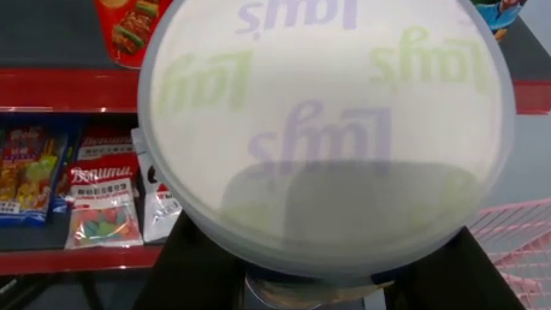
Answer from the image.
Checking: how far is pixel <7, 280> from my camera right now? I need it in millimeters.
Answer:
971
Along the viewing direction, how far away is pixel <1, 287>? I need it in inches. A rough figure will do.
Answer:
38
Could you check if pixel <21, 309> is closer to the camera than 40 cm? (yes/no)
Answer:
no
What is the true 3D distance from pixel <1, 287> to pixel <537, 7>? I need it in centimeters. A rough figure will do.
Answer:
280
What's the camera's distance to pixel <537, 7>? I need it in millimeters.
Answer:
2264
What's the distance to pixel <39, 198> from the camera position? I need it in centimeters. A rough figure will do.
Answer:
69
